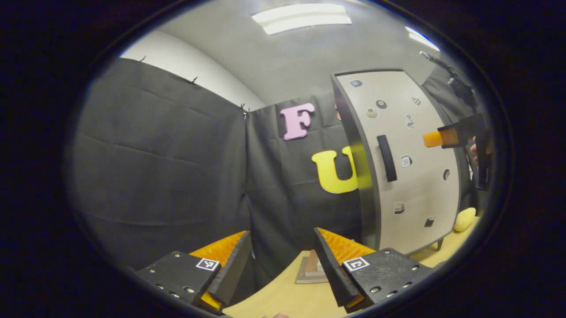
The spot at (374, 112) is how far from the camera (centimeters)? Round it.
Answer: 38 centimeters.
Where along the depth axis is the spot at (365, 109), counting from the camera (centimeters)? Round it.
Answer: 40 centimeters.
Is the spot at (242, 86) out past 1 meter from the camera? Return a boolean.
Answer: True
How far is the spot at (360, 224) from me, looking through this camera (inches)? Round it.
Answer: 27 inches.
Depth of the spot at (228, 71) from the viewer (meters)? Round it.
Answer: 1.68 meters.
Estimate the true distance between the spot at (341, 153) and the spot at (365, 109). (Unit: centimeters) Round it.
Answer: 52 centimeters.
